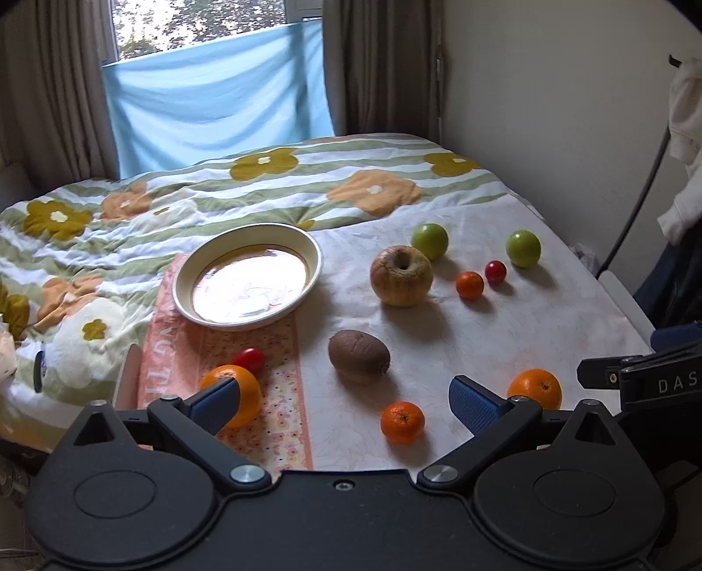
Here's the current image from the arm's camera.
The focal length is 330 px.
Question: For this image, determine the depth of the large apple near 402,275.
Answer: 13.7 inches.

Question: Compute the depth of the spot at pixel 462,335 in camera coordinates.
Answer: 13.9 inches.

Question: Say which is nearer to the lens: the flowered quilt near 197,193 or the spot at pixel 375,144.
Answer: The flowered quilt near 197,193.

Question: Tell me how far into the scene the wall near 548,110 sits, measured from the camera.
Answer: 31.3 inches.

